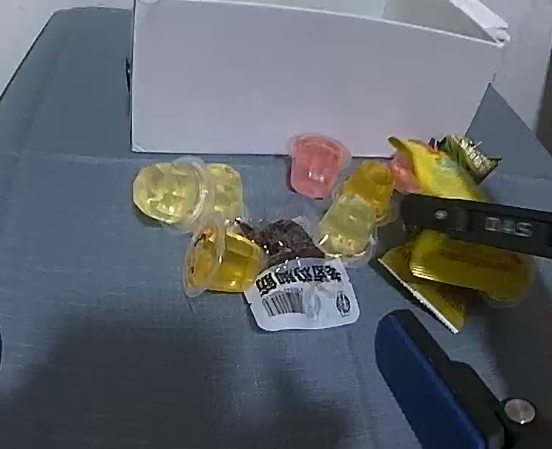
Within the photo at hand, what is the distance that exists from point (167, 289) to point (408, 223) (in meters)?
0.144

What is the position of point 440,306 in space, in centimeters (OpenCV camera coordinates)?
(10.3, 5.2, 26.8)

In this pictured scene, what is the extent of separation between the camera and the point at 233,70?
0.282 meters

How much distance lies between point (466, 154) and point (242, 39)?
20.8 cm

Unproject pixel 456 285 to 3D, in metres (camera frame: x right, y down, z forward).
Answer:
(0.108, 0.037, 0.256)

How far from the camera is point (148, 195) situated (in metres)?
0.261

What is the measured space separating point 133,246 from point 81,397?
0.099 meters

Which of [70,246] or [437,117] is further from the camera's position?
[437,117]

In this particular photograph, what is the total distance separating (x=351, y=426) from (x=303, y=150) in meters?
0.184

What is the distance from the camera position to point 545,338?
28.3cm

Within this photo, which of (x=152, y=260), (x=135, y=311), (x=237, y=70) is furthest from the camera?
(x=237, y=70)

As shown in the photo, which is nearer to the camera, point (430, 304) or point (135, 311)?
point (135, 311)

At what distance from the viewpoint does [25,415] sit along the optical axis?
0.177 m

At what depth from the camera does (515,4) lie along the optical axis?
0.637 m

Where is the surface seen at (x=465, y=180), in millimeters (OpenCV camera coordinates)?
(128, -26, 286)

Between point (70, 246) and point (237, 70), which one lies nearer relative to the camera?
point (70, 246)

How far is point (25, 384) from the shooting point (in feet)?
0.617

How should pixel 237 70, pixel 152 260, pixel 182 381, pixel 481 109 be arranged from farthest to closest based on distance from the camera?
pixel 481 109, pixel 237 70, pixel 152 260, pixel 182 381

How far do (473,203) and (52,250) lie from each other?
23.3 centimetres

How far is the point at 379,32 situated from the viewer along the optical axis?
28.3 cm

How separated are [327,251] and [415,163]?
7.9cm

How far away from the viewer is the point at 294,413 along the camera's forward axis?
0.216 meters

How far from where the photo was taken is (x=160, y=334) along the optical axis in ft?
0.748
